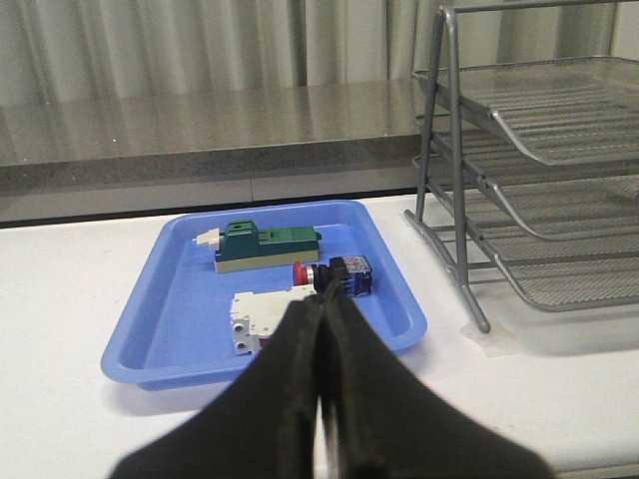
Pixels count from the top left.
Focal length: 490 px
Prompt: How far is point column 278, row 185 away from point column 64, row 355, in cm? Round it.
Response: 38

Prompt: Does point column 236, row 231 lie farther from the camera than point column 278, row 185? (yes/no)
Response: No

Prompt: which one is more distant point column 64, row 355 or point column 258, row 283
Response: point column 258, row 283

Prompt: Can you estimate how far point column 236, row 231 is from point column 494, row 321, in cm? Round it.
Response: 28

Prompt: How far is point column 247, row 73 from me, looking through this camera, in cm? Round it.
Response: 121

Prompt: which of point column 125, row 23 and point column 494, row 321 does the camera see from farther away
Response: point column 125, row 23

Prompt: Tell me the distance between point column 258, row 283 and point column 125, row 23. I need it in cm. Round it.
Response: 92

